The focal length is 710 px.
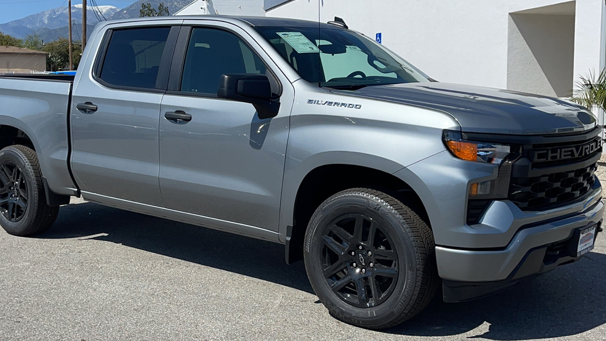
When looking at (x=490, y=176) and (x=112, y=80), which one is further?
(x=112, y=80)

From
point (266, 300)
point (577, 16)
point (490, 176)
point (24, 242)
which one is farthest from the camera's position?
point (577, 16)

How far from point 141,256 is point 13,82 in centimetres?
216

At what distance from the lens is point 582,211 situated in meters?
4.48

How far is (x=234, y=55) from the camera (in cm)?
518

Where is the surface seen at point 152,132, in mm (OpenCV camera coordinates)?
(-1145, -286, 5351)

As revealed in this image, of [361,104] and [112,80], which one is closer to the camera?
[361,104]

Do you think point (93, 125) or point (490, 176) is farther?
point (93, 125)

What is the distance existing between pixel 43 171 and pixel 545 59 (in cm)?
991

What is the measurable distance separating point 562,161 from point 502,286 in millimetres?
837

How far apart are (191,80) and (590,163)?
2815mm

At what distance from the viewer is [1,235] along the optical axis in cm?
677

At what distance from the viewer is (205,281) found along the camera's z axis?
5.37 meters

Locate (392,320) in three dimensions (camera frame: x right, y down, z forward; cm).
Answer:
(53, 90, 427)

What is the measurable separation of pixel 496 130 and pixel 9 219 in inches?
189

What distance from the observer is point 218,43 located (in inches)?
208

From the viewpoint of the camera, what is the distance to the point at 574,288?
5317 mm

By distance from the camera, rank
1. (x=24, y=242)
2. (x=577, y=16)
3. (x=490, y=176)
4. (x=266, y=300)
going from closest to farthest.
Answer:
(x=490, y=176)
(x=266, y=300)
(x=24, y=242)
(x=577, y=16)

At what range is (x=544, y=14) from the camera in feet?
42.5

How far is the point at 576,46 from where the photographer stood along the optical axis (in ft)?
37.4

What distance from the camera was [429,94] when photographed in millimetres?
4567

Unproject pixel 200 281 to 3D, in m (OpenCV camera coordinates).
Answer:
(-0.78, 0.84, 5.37)

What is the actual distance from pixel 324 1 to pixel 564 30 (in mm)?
9397
